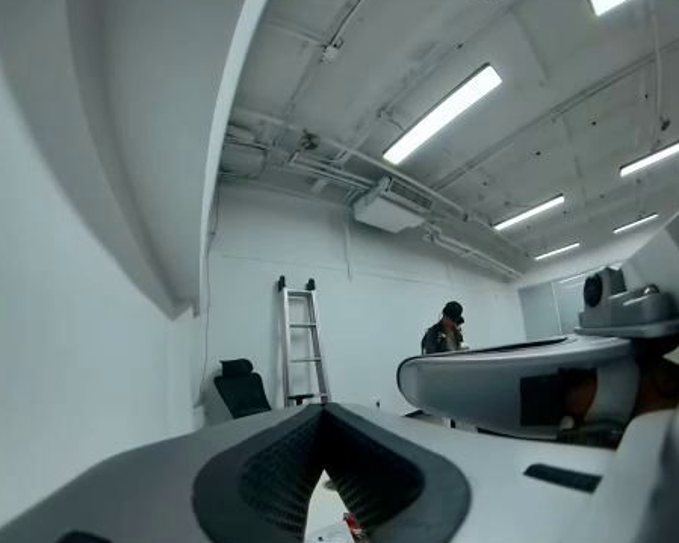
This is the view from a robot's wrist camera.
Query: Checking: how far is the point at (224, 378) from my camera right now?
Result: 1705 millimeters
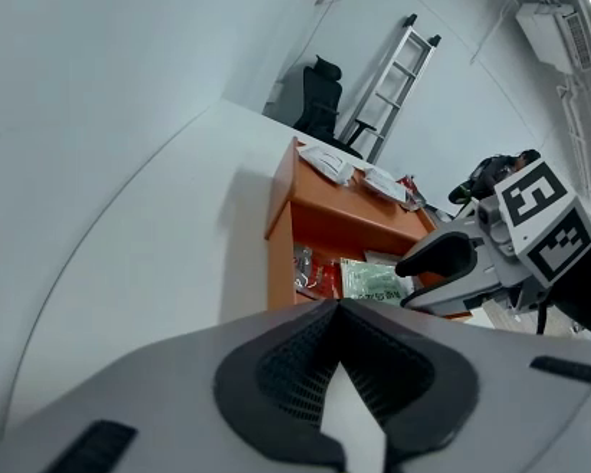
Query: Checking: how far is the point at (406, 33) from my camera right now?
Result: 1344 millimeters
